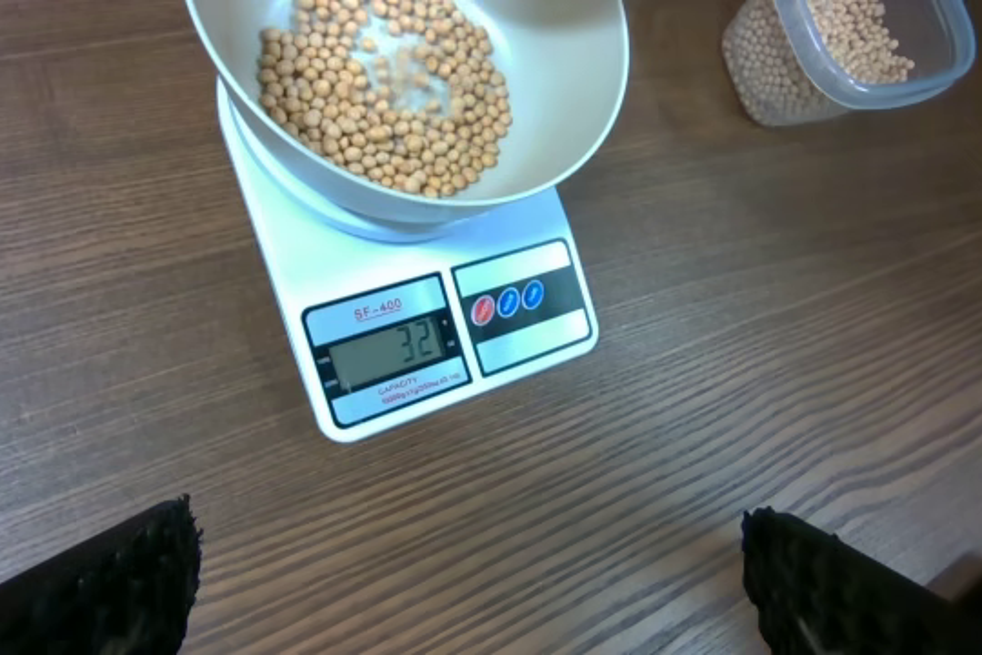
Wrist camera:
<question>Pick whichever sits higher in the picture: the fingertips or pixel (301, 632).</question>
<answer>the fingertips</answer>
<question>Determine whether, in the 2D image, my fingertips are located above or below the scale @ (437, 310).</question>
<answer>below</answer>
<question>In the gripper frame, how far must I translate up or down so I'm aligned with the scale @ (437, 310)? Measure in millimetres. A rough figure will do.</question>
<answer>43 down</answer>
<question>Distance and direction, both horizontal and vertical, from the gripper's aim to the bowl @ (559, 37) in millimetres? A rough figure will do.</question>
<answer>34 right, 74 up</answer>
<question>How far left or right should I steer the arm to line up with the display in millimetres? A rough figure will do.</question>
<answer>44 left</answer>
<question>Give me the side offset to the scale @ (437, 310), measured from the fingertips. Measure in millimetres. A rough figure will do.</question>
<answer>23 left</answer>
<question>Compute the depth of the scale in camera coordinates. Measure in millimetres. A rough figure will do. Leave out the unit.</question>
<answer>280</answer>
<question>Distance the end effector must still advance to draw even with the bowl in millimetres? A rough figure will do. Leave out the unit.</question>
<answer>230</answer>
